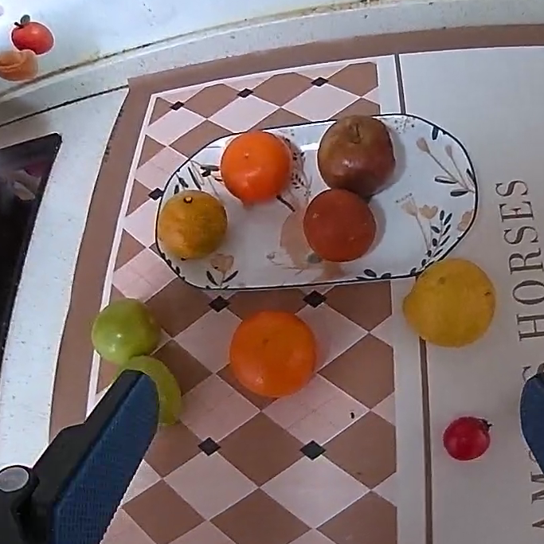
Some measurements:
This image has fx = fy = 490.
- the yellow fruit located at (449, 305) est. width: 61 millimetres
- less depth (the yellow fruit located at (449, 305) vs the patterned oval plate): The yellow fruit
